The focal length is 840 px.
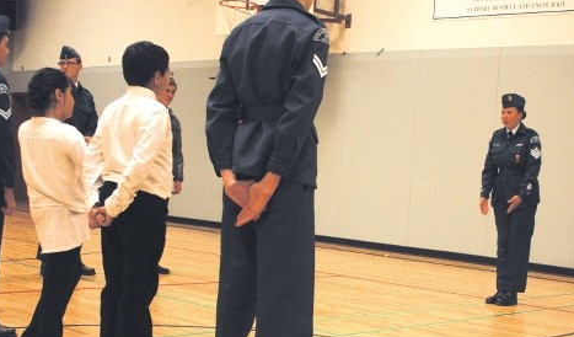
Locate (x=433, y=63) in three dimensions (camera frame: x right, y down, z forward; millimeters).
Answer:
(2038, -1465, 11698)

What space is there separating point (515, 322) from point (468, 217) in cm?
481

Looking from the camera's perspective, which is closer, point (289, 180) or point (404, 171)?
point (289, 180)

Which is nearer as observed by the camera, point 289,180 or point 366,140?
point 289,180

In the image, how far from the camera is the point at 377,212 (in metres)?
12.4

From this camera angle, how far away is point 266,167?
3124 mm

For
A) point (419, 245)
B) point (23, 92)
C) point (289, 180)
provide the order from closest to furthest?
point (289, 180) < point (419, 245) < point (23, 92)

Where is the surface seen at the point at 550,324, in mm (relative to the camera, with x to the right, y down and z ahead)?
(2084, 1232, 6525)

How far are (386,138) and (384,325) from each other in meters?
6.42

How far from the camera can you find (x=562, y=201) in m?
10.4

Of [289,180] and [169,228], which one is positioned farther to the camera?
[169,228]

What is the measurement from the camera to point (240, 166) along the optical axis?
10.4 ft

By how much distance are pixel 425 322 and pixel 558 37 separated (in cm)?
562

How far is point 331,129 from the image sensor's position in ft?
43.0

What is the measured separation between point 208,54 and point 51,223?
35.8ft

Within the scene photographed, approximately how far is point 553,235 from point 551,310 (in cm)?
327

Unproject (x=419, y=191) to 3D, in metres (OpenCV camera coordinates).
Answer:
(1.88, 0.32, 11.86)

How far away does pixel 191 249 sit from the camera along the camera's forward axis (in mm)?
11244

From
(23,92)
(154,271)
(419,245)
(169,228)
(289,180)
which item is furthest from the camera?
(23,92)

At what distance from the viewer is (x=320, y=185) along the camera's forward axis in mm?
13357

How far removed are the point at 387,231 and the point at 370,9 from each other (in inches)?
131

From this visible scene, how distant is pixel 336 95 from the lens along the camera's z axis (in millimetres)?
13059

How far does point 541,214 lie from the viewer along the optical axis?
34.5 ft
